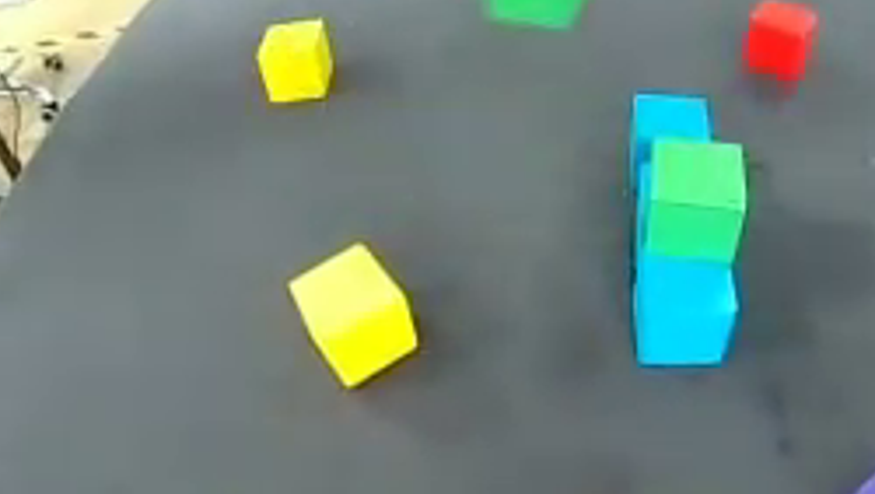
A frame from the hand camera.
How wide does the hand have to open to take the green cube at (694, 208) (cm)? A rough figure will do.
3 centimetres
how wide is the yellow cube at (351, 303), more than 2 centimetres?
Yes
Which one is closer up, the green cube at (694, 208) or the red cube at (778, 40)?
The green cube
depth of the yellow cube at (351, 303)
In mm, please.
237 millimetres
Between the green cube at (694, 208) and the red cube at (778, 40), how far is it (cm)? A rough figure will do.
18 centimetres
